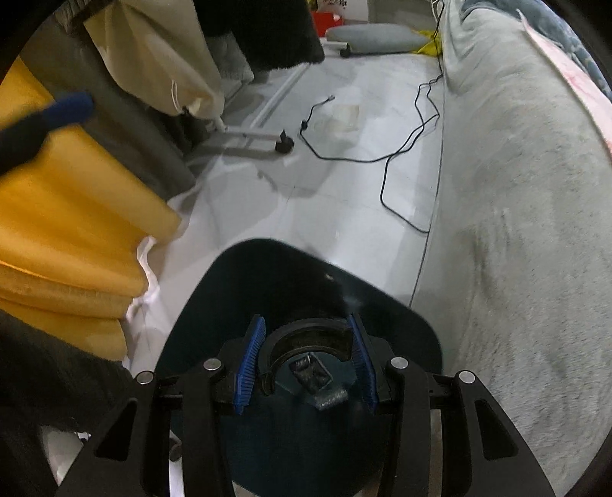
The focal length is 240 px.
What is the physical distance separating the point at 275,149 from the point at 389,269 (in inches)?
17.05

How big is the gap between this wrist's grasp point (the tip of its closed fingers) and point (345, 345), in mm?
29

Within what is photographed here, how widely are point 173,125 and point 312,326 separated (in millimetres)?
680

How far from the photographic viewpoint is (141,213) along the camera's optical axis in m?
0.423

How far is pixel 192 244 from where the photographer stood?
54.9 centimetres

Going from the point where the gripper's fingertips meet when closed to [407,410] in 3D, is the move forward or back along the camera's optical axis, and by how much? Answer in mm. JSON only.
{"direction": "back", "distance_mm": 78}

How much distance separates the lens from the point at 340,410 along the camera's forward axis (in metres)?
0.354

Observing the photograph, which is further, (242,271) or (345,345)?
(242,271)

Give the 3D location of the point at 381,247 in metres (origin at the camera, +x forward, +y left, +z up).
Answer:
(0.472, -0.159, 0.020)

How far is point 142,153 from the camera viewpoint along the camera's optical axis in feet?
1.318

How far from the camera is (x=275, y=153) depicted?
1.939ft

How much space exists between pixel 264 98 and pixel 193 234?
52.2 centimetres

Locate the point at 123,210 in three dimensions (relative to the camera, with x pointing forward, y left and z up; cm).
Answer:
(37.9, 38.4, 10.0)

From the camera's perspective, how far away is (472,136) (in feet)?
0.791

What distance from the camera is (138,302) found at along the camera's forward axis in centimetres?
53.2

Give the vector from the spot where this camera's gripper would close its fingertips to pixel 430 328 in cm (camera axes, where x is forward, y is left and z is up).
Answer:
(2.5, -9.3, -1.7)

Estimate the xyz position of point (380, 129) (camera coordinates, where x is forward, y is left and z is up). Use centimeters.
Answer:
(57.0, -21.1, 36.4)

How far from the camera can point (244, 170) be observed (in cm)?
58.9

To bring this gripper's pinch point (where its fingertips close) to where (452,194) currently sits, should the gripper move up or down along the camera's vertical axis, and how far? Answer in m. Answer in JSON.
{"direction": "up", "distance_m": 0.129}

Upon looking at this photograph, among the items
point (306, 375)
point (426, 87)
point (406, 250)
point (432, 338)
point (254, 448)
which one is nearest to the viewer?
point (432, 338)

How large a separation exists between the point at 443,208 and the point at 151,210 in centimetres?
57.7

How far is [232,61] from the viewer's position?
1.324 feet

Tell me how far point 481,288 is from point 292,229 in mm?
416

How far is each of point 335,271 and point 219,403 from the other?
0.137 metres

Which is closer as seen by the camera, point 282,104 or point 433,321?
point 433,321

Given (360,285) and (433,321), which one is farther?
(433,321)

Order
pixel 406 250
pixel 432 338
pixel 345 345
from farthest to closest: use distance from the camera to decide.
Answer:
pixel 406 250
pixel 432 338
pixel 345 345
